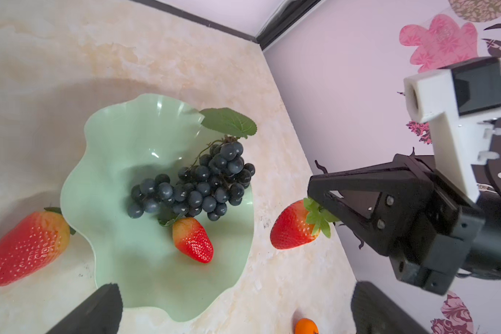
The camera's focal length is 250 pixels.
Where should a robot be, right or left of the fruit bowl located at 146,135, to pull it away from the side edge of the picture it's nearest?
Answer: Right.
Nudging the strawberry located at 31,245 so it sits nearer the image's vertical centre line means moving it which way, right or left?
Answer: Right.
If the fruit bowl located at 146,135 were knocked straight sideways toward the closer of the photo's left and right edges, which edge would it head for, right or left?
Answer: Left.
